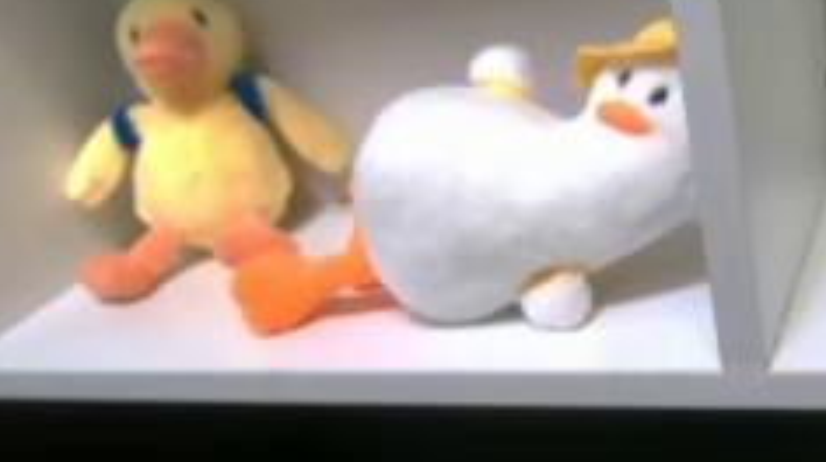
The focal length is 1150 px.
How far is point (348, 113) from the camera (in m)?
0.514
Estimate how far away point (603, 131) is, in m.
0.342
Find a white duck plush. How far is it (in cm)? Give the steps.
Location: (516, 197)
Endpoints: (444, 90), (479, 319)
Size in pixels = √((479 - 444)² + (319 - 90)²) = 232 px
Physical size ≈ 7.4 cm
Depth = focal length · physical size / size in pixels = 1150 · 7.4 / 232 = 36.7 cm
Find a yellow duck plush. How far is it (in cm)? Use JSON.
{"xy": [211, 183], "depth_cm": 47.1}
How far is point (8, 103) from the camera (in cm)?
46.6
